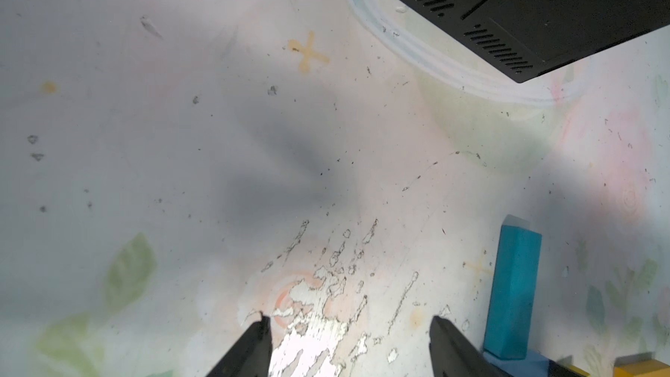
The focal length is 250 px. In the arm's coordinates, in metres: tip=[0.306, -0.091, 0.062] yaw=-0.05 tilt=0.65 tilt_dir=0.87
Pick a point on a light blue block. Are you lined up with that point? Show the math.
Light blue block: at (518, 247)
Going straight down, the gripper lands at: (314, 273)
Gap right in the picture ≈ 0.150 m
Gap up in the picture ≈ 0.004 m
Picture right, in the arm's axes = (cos(yaw), sin(yaw)) = (cos(-0.05), sin(-0.05)) = (0.999, -0.050)
Picture up, in the arm's axes = (-sin(yaw), cos(yaw)) = (0.050, 0.999)
Move = gap right × picture right + gap up × picture up = 0.150 × (0.999, -0.050) + 0.004 × (0.050, 0.999) = (0.150, -0.004) m
Target = tip + move = (0.306, -0.091) + (0.150, -0.004) = (0.456, -0.095) m
Distance to move = √(0.150² + (-0.004)²) = 0.150 m
Lined up (within 0.02 m)? 0.150 ≥ 0.02, so no
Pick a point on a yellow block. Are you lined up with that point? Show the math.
Yellow block: at (647, 374)
Going straight down, the gripper lands at: (314, 273)
Gap right in the picture ≈ 0.352 m
Gap up in the picture ≈ -0.141 m
Picture right, in the arm's axes = (cos(yaw), sin(yaw)) = (cos(-0.05), sin(-0.05)) = (0.999, -0.050)
Picture up, in the arm's axes = (-sin(yaw), cos(yaw)) = (0.050, 0.999)
Move = gap right × picture right + gap up × picture up = 0.352 × (0.999, -0.050) + (-0.141) × (0.050, 0.999) = (0.345, -0.158) m
Target = tip + move = (0.306, -0.091) + (0.345, -0.158) = (0.651, -0.249) m
Distance to move = √(0.345² + (-0.158)²) = 0.379 m
Lined up (within 0.02 m)? 0.379 ≥ 0.02, so no
